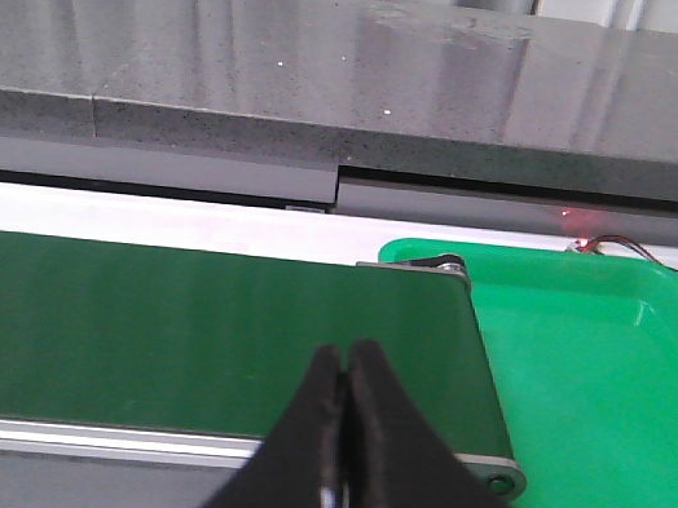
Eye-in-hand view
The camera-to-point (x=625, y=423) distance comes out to 43 cm.
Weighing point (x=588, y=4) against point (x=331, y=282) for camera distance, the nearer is point (x=331, y=282).
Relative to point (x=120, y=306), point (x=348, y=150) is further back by 22 cm.
